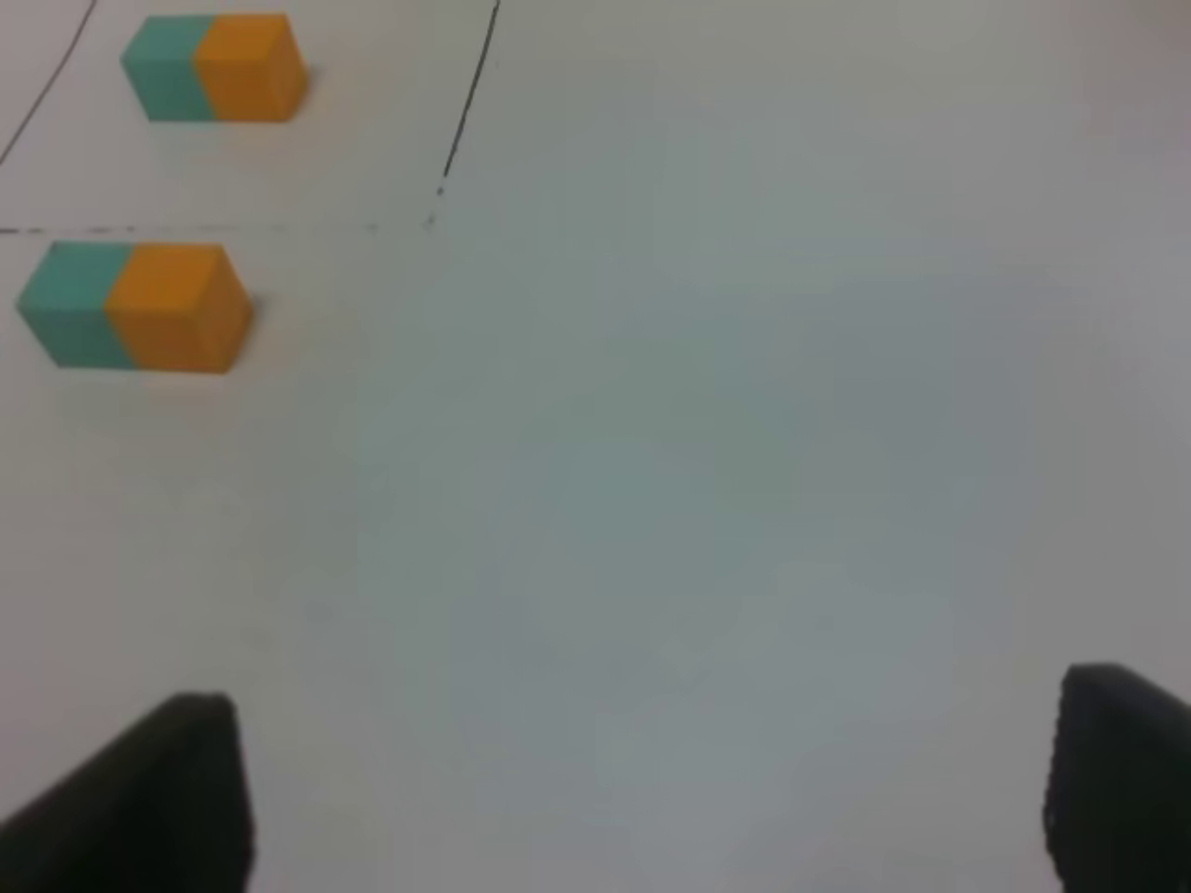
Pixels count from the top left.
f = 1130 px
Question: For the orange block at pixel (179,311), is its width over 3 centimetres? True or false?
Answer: True.

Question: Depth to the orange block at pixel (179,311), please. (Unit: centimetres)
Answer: 46.1 centimetres.

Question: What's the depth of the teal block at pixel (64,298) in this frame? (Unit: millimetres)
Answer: 474 millimetres.

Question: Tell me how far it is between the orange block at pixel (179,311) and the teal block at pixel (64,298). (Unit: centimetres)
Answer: 5.4 centimetres.

